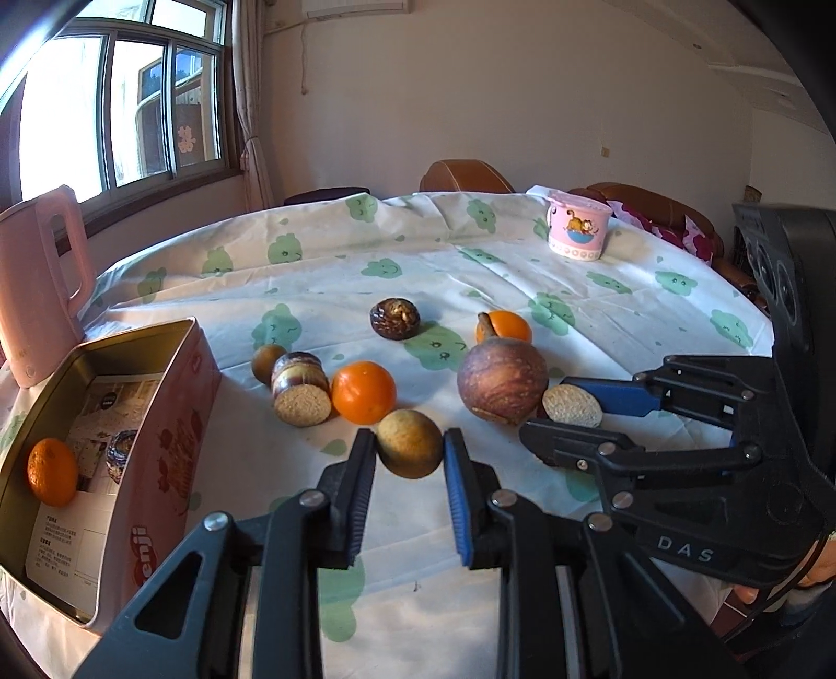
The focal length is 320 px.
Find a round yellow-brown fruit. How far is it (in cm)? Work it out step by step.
Position in the image: (410, 446)
Edge pixels: (406, 409), (414, 478)
Size in pixels = √((414 - 406)² + (478 - 409)²) = 69 px
True size ≈ 2.5 cm
Distance = focal length × true size / size in pixels = 320 × 2.5 / 69 = 11.6 cm
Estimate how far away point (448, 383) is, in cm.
19.8
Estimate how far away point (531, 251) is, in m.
0.41
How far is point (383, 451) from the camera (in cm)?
11.1
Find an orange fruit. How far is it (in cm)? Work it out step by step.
Position in the image: (364, 395)
Edge pixels: (331, 393), (396, 393)
Size in pixels = 396 - 331 = 65 px
True size ≈ 3.3 cm
Distance = focal length × true size / size in pixels = 320 × 3.3 / 65 = 16.2 cm
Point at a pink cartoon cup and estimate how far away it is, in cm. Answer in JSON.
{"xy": [579, 220], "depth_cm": 36.7}
